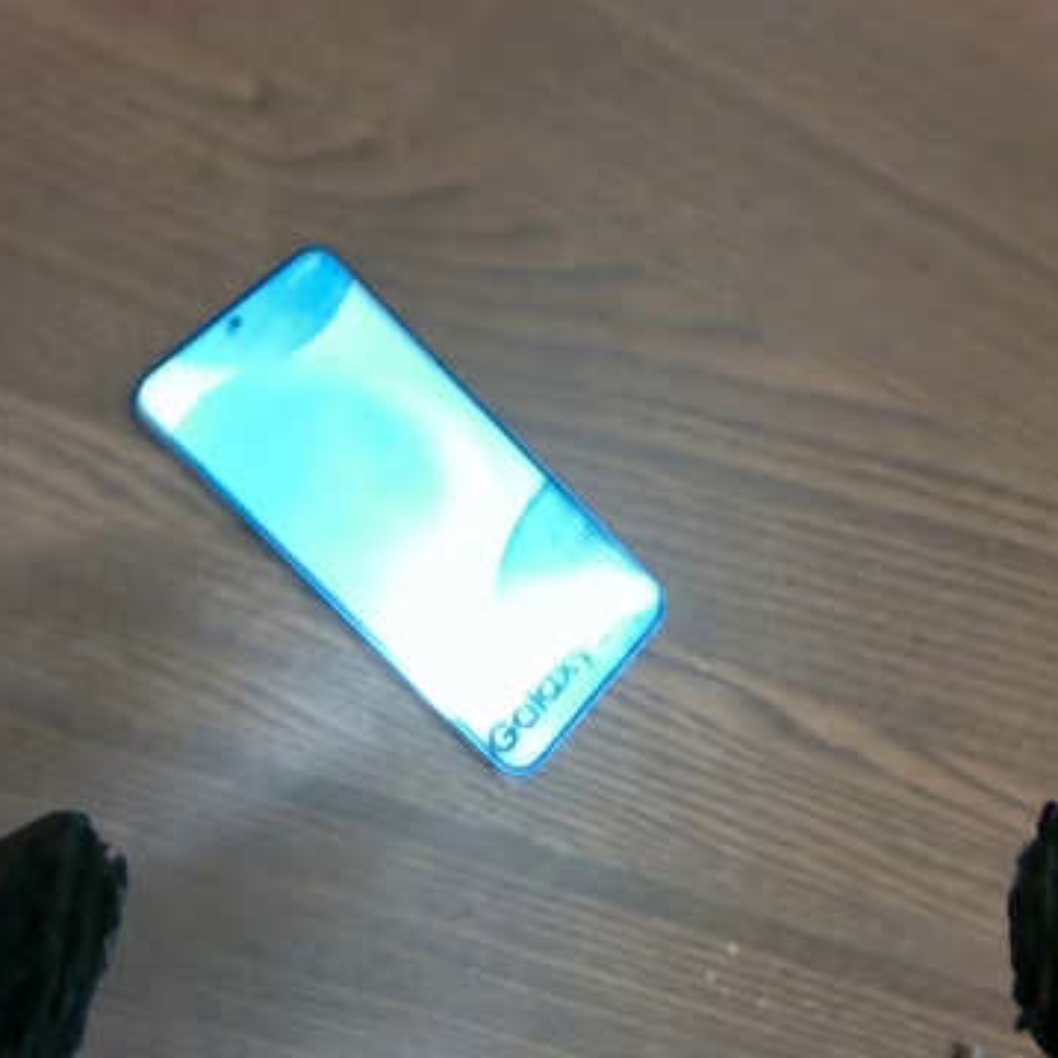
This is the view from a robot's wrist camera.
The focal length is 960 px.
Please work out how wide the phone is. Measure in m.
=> 0.072 m.
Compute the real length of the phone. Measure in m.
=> 0.157 m.
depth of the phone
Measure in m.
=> 0.276 m.
